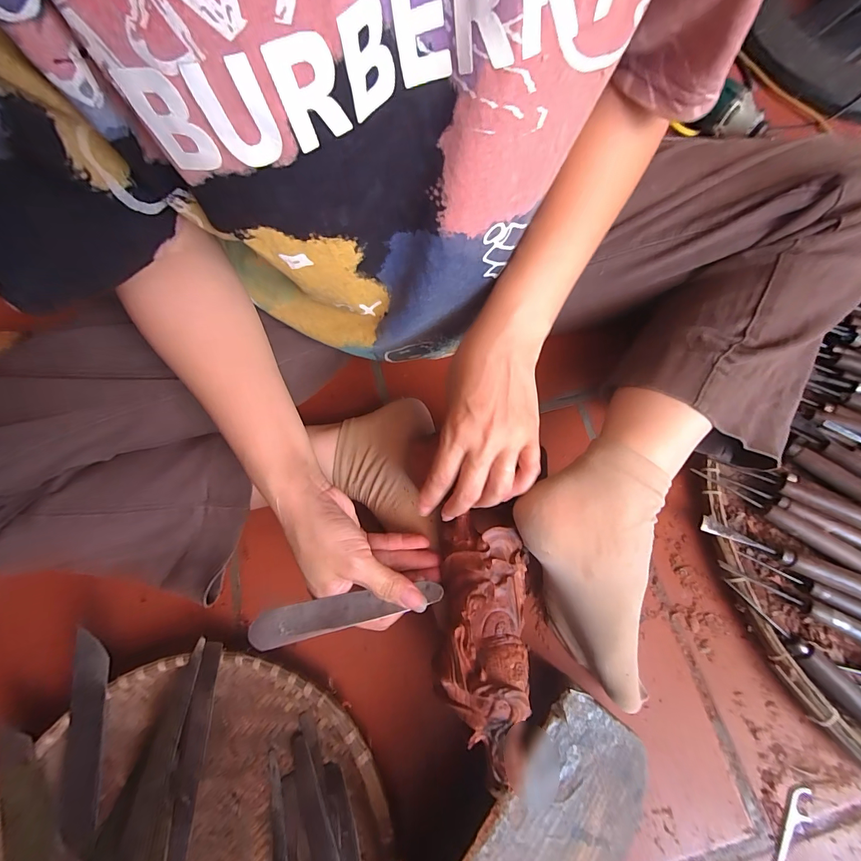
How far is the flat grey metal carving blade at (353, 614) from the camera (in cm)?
26.9
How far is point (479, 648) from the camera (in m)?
0.260
